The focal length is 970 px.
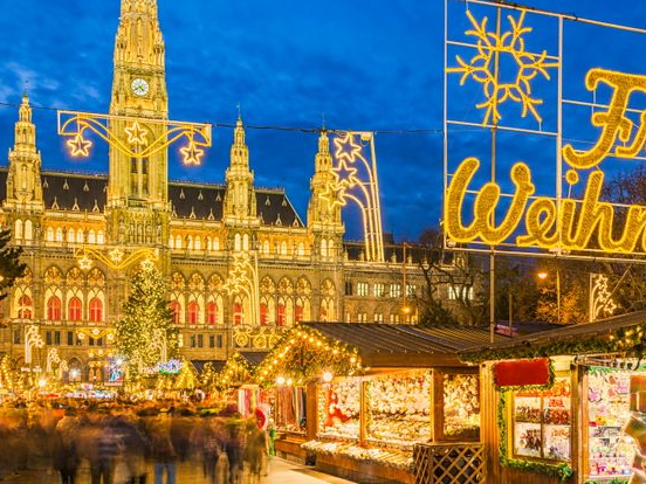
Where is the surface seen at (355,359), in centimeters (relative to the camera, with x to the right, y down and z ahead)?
(56, 204, 1682)

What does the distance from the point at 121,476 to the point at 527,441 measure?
6.52 metres

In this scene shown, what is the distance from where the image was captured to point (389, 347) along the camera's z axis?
16.8 m

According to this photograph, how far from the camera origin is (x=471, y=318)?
47182mm

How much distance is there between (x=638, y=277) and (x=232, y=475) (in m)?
21.1

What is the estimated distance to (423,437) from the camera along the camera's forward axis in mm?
17054

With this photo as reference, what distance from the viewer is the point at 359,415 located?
798 inches

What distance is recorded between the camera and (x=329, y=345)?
1846 centimetres

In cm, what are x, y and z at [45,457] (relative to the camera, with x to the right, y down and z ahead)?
(-460, 358, 1627)

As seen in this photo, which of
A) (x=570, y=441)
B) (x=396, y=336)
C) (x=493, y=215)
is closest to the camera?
(x=570, y=441)

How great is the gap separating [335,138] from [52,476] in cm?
930

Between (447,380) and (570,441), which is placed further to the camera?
(447,380)

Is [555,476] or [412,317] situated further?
[412,317]

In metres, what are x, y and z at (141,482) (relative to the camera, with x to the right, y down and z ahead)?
(-2.92, 3.87, 15.72)

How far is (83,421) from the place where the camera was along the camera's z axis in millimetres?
14743

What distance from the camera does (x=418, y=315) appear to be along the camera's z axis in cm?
5795

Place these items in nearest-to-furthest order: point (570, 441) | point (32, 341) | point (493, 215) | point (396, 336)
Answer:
point (570, 441) < point (493, 215) < point (396, 336) < point (32, 341)

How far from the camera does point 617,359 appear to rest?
1154 cm

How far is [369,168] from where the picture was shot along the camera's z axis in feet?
54.2

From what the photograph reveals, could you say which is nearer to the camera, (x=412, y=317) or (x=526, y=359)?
(x=526, y=359)

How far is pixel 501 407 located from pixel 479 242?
300cm

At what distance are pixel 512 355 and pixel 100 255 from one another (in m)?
25.7

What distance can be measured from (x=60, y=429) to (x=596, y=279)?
15.2 metres
